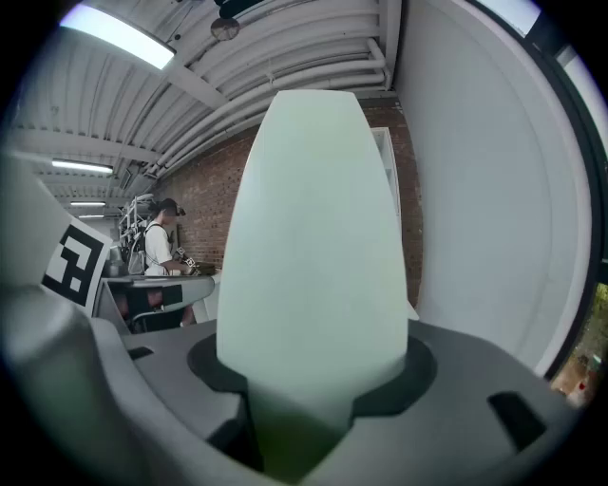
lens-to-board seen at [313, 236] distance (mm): 58
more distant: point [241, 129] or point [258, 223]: point [241, 129]
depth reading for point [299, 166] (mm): 67
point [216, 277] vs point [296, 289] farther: point [216, 277]
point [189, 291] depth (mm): 131
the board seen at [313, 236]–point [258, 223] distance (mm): 25
